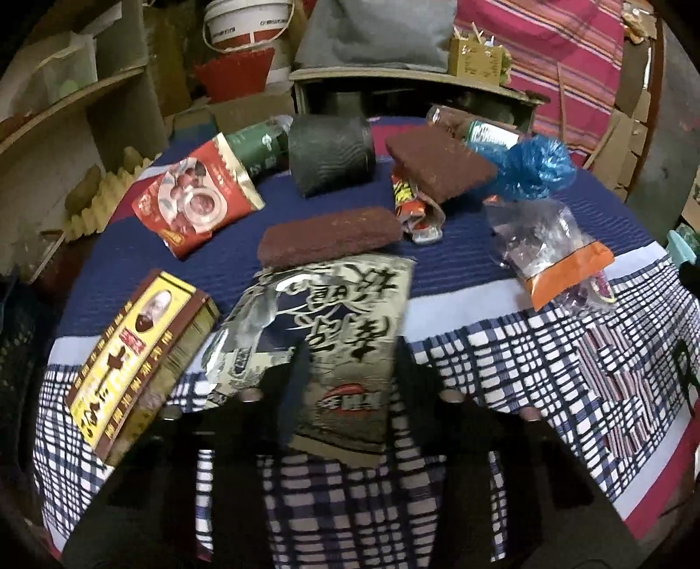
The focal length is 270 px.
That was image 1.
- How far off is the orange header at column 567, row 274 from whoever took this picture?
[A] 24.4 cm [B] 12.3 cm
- [B] 12.3 cm
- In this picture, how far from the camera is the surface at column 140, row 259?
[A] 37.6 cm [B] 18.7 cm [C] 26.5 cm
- [B] 18.7 cm
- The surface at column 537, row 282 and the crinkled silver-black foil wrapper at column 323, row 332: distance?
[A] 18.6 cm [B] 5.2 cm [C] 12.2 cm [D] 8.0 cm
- [C] 12.2 cm
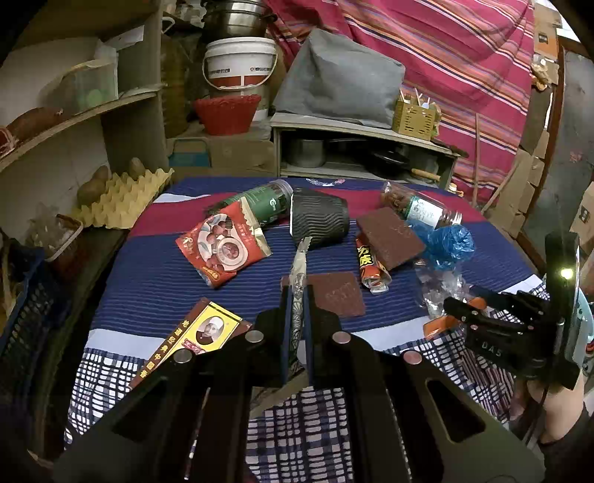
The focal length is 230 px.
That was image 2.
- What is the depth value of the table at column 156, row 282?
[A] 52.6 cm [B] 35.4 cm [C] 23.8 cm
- [C] 23.8 cm
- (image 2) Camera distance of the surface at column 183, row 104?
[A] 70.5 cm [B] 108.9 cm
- [A] 70.5 cm
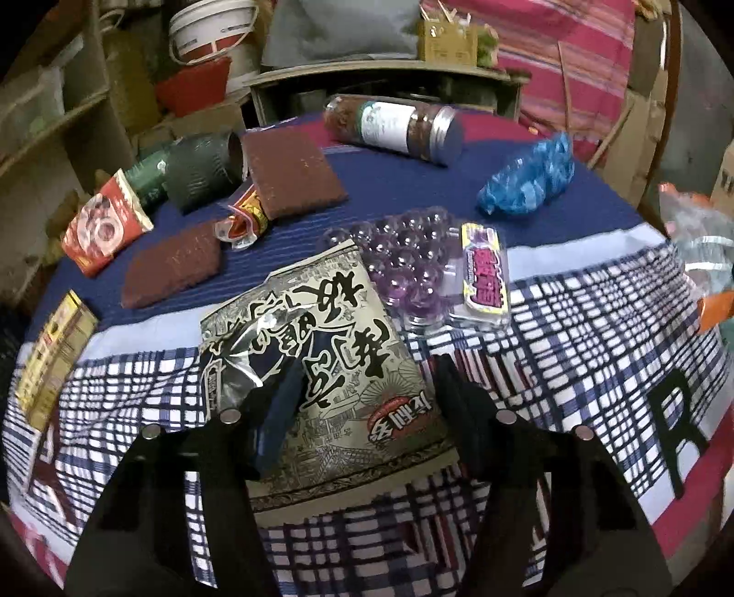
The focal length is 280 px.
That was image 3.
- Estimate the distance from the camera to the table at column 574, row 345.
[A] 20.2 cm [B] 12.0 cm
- [B] 12.0 cm
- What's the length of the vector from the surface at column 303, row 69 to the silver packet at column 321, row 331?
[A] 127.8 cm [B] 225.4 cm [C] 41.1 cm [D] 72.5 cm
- [D] 72.5 cm
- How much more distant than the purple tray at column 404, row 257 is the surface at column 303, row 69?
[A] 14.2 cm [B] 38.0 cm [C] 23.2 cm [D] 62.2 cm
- [B] 38.0 cm
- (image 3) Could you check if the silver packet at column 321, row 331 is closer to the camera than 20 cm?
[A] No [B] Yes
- [B] Yes
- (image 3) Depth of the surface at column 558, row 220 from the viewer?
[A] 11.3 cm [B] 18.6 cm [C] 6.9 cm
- [B] 18.6 cm
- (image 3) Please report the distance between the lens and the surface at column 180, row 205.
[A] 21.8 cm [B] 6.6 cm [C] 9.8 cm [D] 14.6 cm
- [A] 21.8 cm
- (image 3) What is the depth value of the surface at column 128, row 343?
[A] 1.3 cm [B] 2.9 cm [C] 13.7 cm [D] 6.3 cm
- [C] 13.7 cm
